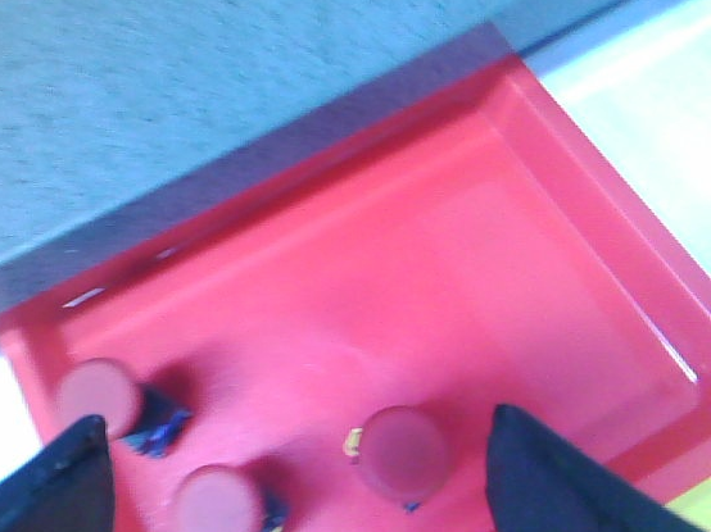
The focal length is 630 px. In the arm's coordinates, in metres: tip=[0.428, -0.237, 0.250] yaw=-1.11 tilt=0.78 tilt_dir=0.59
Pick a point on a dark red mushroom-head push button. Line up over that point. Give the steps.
Dark red mushroom-head push button: at (398, 448)
Where the gripper would land: (368, 525)
Offset right in the picture ≈ 0.017 m
Offset up in the picture ≈ 0.024 m
Picture right, in the arm's axes = (cos(yaw), sin(yaw)) = (cos(-1.11), sin(-1.11)) = (0.445, -0.896)
Picture up, in the arm's axes = (-sin(yaw), cos(yaw)) = (0.896, 0.445)
Move = offset right * picture right + offset up * picture up = 0.017 * (0.445, -0.896) + 0.024 * (0.896, 0.445) = (0.029, -0.005) m
Goal = tip + move = (0.428, -0.237) + (0.029, -0.005) = (0.457, -0.242) m
Distance to move = sqrt(0.029^2 + (-0.005)^2) = 0.029 m
Lined up to begin with (within 0.02 m)? 0.029 >= 0.02, so no
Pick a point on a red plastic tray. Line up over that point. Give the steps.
Red plastic tray: at (458, 263)
Where the gripper would land: (368, 525)
Offset right in the picture ≈ 0.060 m
Offset up in the picture ≈ 0.134 m
Picture right, in the arm's axes = (cos(yaw), sin(yaw)) = (cos(-1.11), sin(-1.11)) = (0.445, -0.896)
Picture up, in the arm's axes = (-sin(yaw), cos(yaw)) = (0.896, 0.445)
Move = offset right * picture right + offset up * picture up = 0.060 * (0.445, -0.896) + 0.134 * (0.896, 0.445) = (0.147, 0.006) m
Goal = tip + move = (0.428, -0.237) + (0.147, 0.006) = (0.575, -0.231) m
Distance to move = sqrt(0.147^2 + 0.006^2) = 0.147 m
Lined up to begin with (within 0.02 m)? 0.147 >= 0.02, so no
